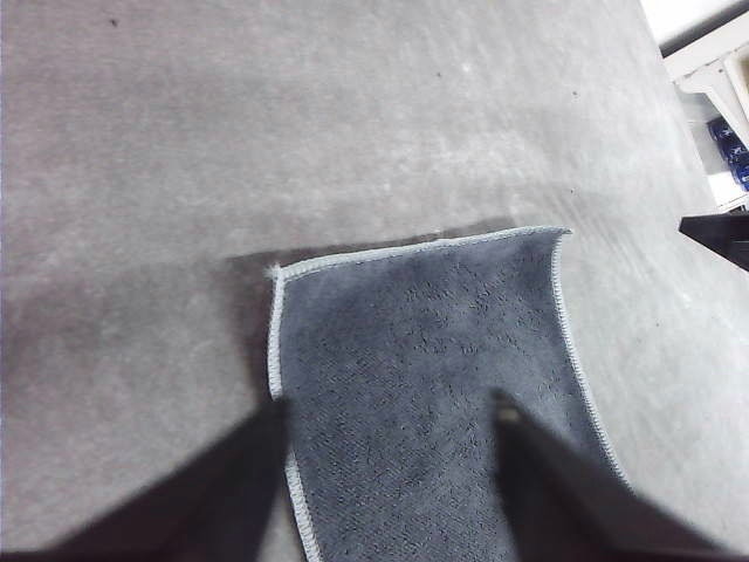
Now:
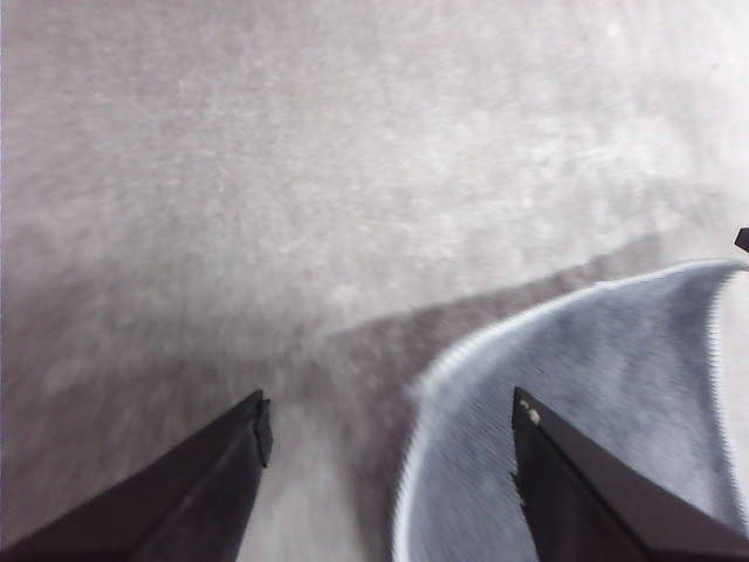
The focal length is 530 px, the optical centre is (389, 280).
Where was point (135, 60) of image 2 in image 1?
[95, 91]
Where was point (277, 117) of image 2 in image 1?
[188, 124]
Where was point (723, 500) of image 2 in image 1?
[580, 419]
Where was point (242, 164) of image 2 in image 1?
[165, 151]
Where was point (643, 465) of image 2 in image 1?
[494, 378]
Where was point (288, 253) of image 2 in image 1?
[197, 206]
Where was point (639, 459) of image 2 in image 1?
[491, 374]
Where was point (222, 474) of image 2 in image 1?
on the gripper
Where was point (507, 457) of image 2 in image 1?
[368, 352]
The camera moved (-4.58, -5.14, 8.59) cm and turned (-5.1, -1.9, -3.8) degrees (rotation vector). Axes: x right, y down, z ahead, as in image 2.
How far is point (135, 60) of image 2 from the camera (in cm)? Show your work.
In image 1: (95, 91)
Lens distortion: small
Without the rotation = (95, 91) rotated by (5.1, 1.9, 3.8) degrees = (122, 21)
Parallax in y = 21 − 60 = -39 px
Pixels from centre = 21 − 280 = -259 px
Depth = (focal length × move down − pixels from centre × move ahead) ÷ parallax = (530 × (-5.14) − (-259) × 8.59) ÷ (-39) = (-2724.2 − (-2224.81)) ÷ (-39) = -499.39 ÷ (-39) = 12.8 cm
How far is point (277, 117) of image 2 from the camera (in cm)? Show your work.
In image 1: (188, 124)
Lens distortion: small
Without the rotation = (188, 124) rotated by (5.1, 1.9, 3.8) degrees = (214, 61)
Parallax in x = 214 − 277 = -63 px
Pixels from centre = 214 − 389 = -175 px
Depth = (focal length × move right − pixels from centre × move ahead) ÷ parallax = (530 × (-4.58) − (-175) × 8.59) ÷ (-63) = (-2427.4 − (-1503.25)) ÷ (-63) = -924.15 ÷ (-63) = 14.7 cm
